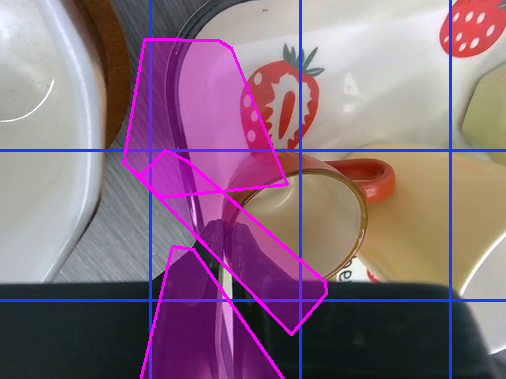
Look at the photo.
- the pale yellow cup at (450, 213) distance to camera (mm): 136
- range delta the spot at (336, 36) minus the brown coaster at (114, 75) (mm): 40
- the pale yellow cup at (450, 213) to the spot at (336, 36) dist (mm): 105
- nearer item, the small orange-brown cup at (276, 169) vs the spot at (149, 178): small orange-brown cup at (276, 169)
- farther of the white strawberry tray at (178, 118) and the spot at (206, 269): white strawberry tray at (178, 118)
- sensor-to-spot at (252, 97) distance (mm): 176
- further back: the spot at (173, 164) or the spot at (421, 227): spot at (173, 164)
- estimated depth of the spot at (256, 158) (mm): 170
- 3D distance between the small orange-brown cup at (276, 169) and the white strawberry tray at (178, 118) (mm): 51
